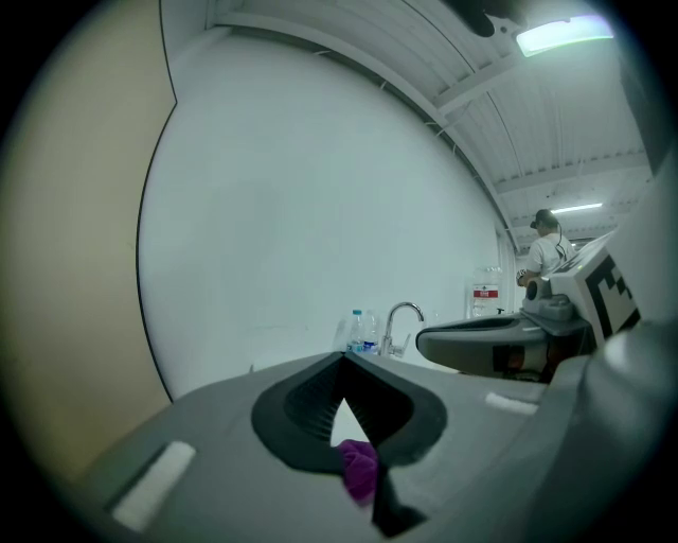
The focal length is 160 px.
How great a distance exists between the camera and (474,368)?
85mm

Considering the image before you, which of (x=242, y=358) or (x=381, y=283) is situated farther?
(x=381, y=283)

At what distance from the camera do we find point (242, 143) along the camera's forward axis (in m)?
0.443

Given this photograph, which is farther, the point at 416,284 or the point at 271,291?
the point at 416,284

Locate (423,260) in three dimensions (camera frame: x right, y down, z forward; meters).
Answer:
(0.486, -0.062, 0.875)

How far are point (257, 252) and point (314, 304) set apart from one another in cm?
25.6

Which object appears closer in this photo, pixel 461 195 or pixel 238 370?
pixel 238 370

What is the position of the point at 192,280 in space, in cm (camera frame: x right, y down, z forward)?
(-43.2, 2.8, 36.8)

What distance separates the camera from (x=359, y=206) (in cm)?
67.5

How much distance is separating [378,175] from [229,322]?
917mm

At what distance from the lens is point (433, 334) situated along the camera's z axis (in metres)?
0.121

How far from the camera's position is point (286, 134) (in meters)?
0.528

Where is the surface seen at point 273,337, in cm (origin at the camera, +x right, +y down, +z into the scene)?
(-21.5, 21.7, 47.4)

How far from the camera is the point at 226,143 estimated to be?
414mm

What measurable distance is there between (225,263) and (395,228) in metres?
0.748

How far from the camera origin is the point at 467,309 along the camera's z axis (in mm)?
1194

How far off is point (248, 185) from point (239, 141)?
0.664 ft

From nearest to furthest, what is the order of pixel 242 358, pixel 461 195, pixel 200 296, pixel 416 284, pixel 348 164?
1. pixel 200 296
2. pixel 242 358
3. pixel 348 164
4. pixel 416 284
5. pixel 461 195

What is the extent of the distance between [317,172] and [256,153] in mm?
245

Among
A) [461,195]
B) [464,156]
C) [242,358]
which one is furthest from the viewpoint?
[464,156]

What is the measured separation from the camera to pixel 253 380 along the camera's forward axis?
6.5 cm

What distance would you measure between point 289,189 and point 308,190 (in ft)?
0.242

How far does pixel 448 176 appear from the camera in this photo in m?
1.264
